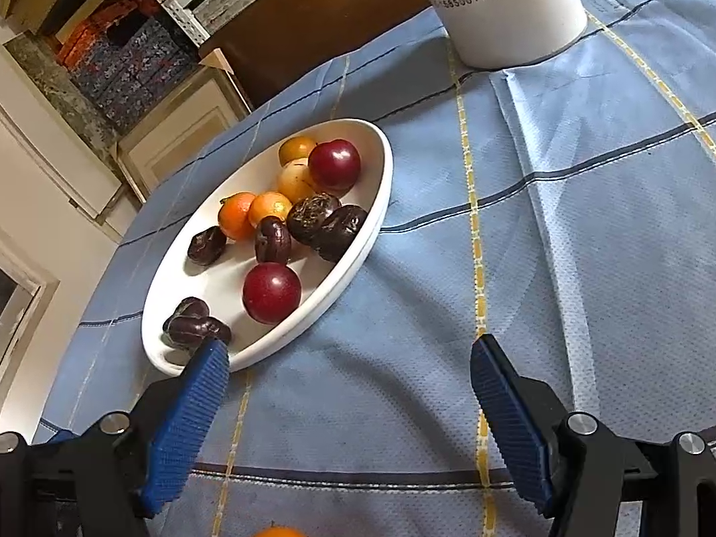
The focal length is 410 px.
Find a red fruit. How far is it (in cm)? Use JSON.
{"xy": [272, 284], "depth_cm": 24.1}
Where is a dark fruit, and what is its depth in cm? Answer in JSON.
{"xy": [309, 215], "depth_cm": 28.8}
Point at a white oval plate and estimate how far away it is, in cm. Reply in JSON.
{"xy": [179, 278], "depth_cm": 37.3}
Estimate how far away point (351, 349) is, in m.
0.224
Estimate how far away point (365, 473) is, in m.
0.169
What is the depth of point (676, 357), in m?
0.120
